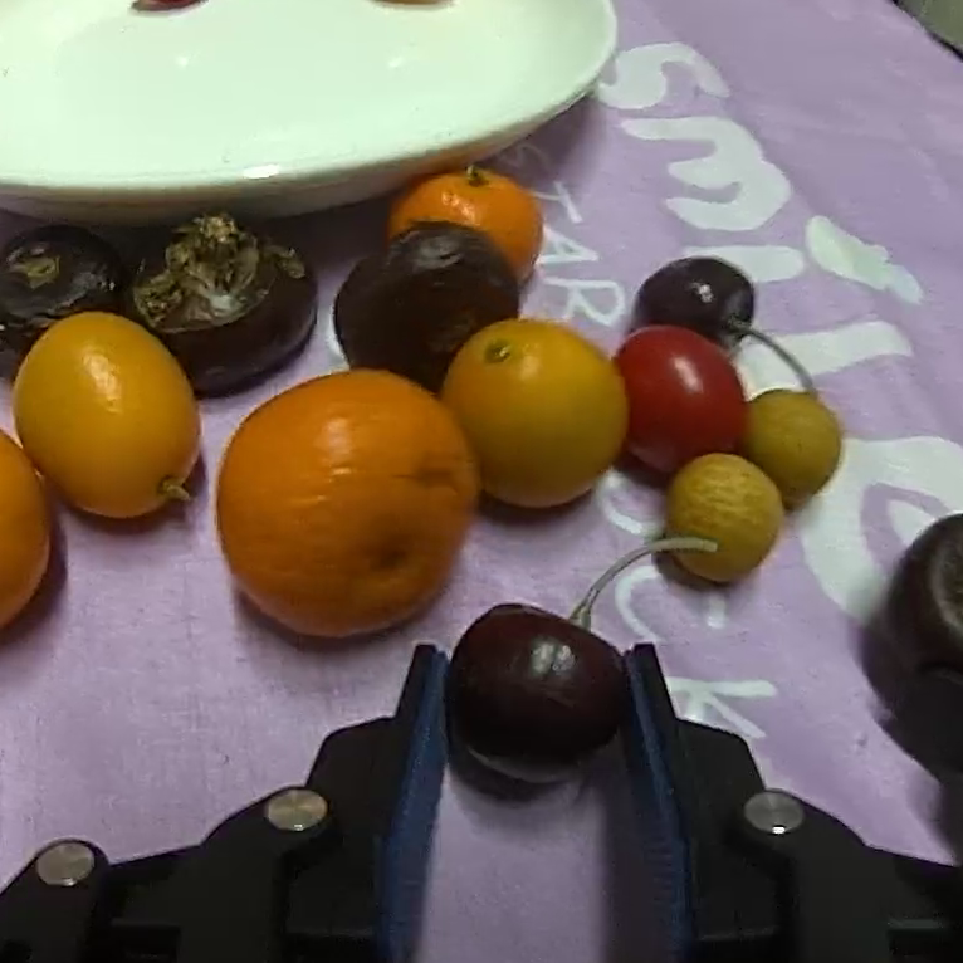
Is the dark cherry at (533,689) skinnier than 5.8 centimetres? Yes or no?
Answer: Yes
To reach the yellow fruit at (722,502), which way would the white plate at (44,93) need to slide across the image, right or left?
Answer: Right
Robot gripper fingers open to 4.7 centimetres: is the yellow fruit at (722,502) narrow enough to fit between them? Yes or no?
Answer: Yes
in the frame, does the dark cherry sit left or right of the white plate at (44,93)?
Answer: Right
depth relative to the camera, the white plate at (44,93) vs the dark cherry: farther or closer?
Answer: Farther
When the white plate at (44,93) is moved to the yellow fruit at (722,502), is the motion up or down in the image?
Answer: Down
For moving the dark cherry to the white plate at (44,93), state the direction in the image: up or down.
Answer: Up
